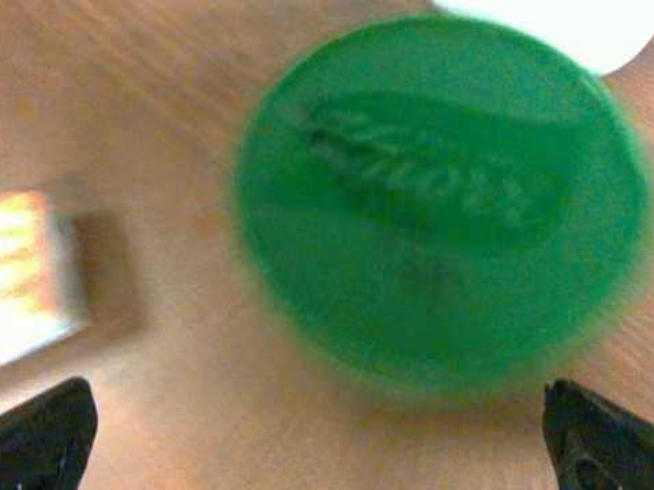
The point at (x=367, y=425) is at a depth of 5 inches.
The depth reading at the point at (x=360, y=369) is 6 inches.
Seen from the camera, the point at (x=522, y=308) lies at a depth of 6 inches.
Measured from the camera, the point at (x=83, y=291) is 6 inches away.
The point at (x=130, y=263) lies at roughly 7 inches from the camera.
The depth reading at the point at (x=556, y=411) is 4 inches.
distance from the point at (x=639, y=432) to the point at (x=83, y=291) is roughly 7 inches
